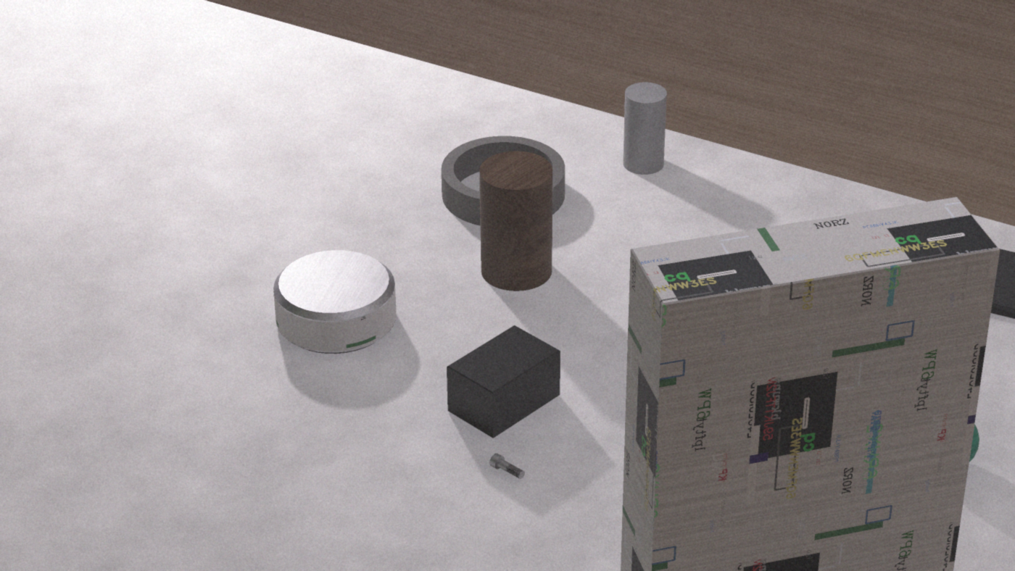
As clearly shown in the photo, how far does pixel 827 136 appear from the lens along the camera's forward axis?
3324 millimetres

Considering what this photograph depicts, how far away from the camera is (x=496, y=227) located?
1581mm

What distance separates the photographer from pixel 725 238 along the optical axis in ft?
3.792

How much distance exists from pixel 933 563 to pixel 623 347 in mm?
348

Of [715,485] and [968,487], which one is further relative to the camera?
[968,487]

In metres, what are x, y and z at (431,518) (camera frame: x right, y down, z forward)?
(-0.048, 0.147, 1.404)

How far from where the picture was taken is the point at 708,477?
46.53 inches

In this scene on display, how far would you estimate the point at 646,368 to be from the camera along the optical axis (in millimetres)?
1156

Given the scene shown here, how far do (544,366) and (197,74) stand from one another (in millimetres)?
537

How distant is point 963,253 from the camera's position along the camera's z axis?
114.3 cm

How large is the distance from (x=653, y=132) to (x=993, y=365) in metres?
0.336

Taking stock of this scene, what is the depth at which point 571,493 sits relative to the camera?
142.3 cm

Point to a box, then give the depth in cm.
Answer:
[503, 381], 145.6 cm

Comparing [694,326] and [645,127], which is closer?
[694,326]

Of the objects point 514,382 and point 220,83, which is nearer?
point 514,382

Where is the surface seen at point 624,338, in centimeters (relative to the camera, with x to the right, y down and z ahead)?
(8.2, 3.7, 156.0)

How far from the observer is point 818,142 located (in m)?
3.311

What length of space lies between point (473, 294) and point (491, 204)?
72 mm
